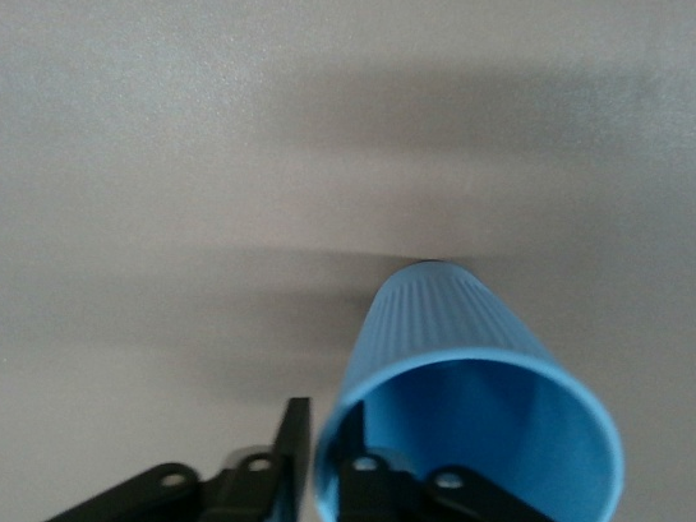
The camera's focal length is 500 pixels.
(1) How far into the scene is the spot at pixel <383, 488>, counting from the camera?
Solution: approx. 10.8 centimeters
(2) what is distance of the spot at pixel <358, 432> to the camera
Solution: approx. 13.7 centimeters
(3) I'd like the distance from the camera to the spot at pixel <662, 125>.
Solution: approx. 19.7 centimeters
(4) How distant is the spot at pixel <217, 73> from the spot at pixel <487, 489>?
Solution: approx. 16.8 centimeters
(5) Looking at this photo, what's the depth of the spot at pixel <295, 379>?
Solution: approx. 23.3 centimeters
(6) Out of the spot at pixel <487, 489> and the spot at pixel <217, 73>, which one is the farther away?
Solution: the spot at pixel <217, 73>
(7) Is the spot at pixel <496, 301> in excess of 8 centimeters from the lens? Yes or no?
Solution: yes
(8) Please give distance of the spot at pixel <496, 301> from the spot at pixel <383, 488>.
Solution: approx. 9.5 centimeters
